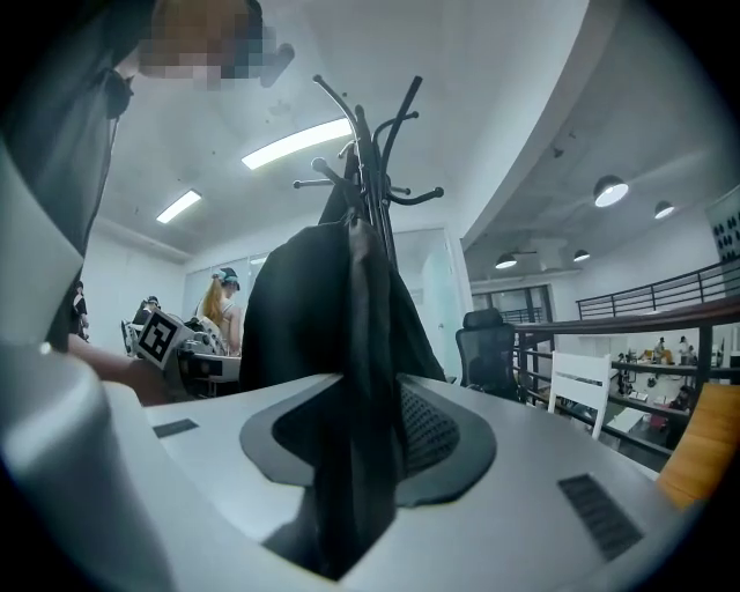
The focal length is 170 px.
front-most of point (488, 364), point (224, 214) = Point (488, 364)
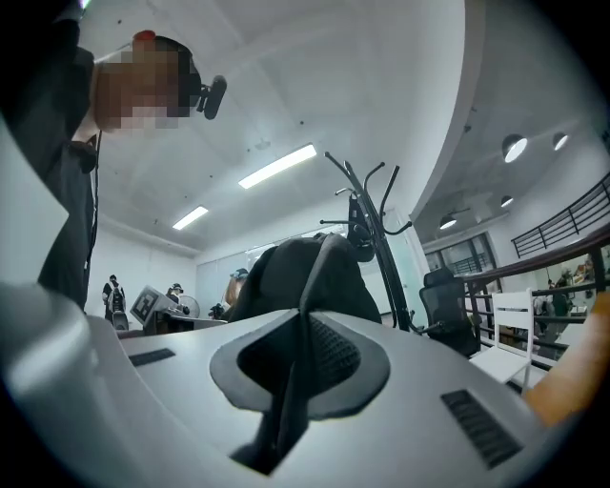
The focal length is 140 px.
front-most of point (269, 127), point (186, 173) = Point (269, 127)
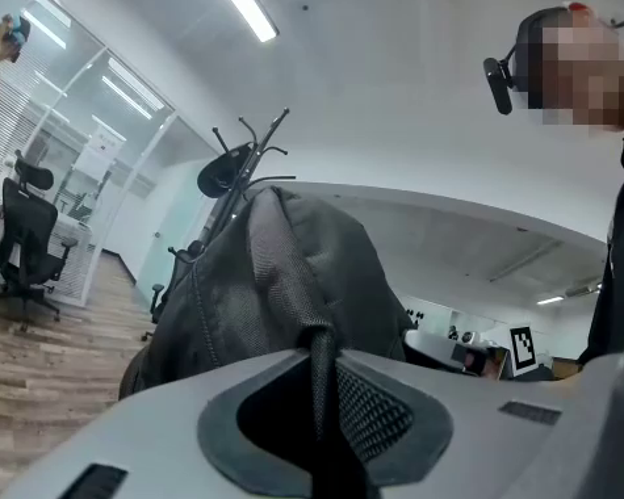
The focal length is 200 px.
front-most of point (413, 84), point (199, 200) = Point (413, 84)
